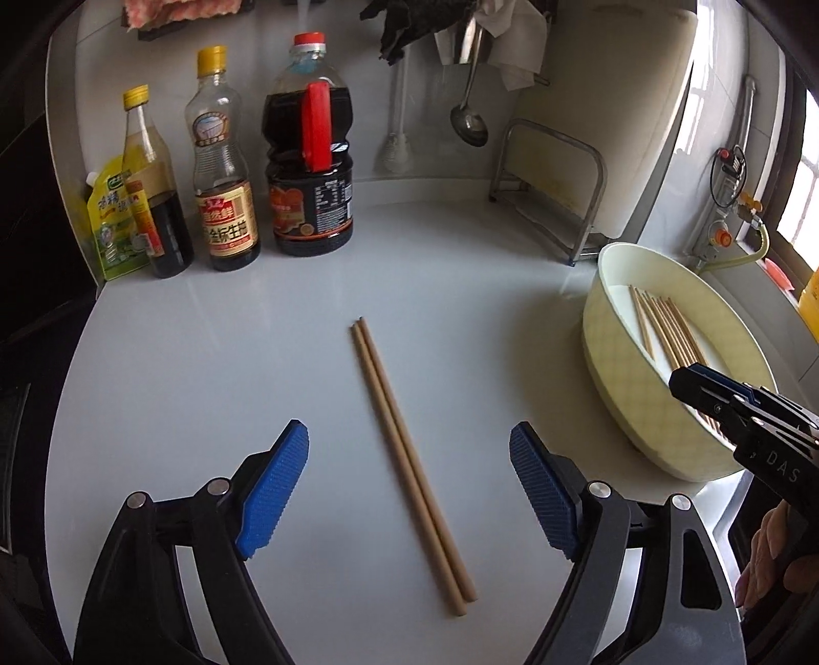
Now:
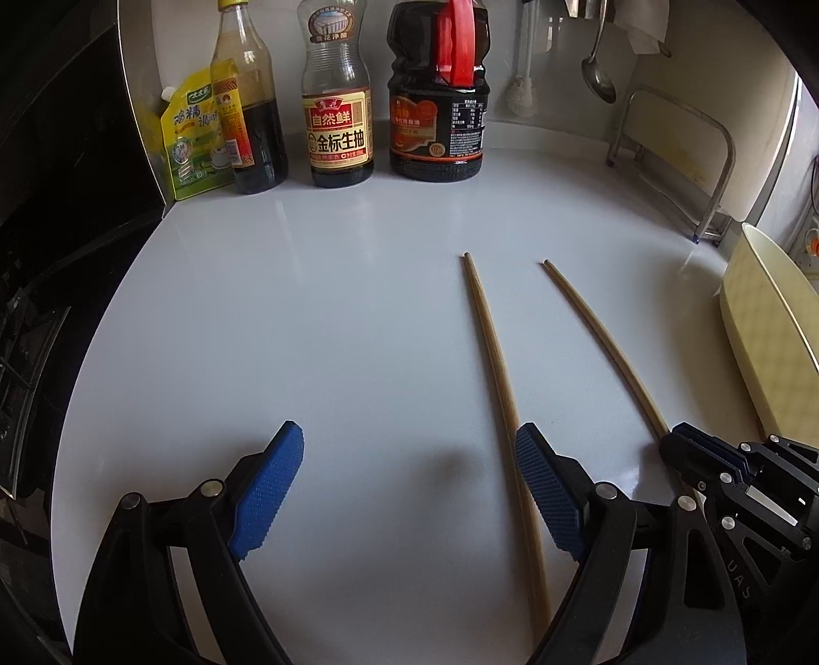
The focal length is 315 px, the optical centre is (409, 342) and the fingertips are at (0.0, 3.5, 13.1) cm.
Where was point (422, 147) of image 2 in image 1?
[294, 228]
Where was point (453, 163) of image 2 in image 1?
[324, 237]
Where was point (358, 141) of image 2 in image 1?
[242, 231]
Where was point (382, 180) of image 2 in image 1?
[268, 258]
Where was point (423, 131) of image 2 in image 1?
[293, 215]
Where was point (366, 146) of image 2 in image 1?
[250, 233]
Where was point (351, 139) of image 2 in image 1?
[236, 230]
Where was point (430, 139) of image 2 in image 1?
[300, 221]
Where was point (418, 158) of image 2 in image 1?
[293, 238]
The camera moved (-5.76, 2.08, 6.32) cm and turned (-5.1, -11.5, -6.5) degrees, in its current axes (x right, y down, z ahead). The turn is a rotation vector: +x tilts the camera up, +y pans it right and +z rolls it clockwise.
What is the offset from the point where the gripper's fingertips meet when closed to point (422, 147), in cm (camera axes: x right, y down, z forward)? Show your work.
In image 1: (294, 228)
Lens distortion: too large to triangulate
Estimated depth ≈ 25.5 cm
Right of the camera ≈ 1.2 cm
Down from the camera ≈ -18.4 cm
Offset = (right, down, depth) − fingertips = (1.2, -18.4, 25.5) − (0.0, 3.5, 13.1) = (1.2, -21.9, 12.4) cm
Between the fingers? no
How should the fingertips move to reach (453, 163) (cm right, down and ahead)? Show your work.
In image 1: (324, 237)
Lens distortion: too large to triangulate
Estimated depth ≈ 26.7 cm
Right of the camera ≈ 4.2 cm
Down from the camera ≈ -17.3 cm
Offset = (right, down, depth) − fingertips = (4.2, -17.3, 26.7) − (0.0, 3.5, 13.1) = (4.2, -20.8, 13.6) cm
Between the fingers? no
